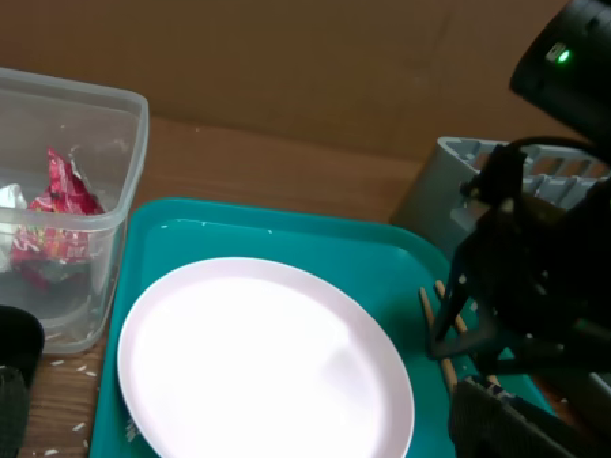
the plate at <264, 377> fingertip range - 0.20 meters
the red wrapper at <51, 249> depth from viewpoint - 0.23 meters
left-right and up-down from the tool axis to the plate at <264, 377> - right 0.02 meters; down 0.13 meters
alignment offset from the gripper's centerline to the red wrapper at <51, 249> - left 0.10 meters; down 0.03 meters
